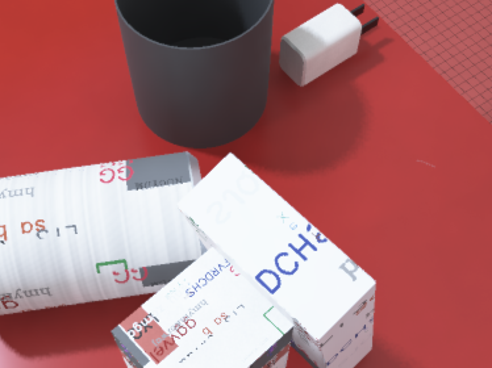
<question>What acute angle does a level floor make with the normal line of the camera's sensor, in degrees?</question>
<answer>59°</answer>
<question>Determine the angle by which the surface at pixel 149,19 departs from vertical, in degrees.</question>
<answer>0°</answer>
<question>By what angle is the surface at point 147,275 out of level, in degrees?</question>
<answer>73°</answer>
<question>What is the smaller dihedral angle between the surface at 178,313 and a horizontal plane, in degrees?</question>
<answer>0°</answer>
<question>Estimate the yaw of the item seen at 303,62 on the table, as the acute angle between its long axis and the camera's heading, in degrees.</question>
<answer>52°</answer>
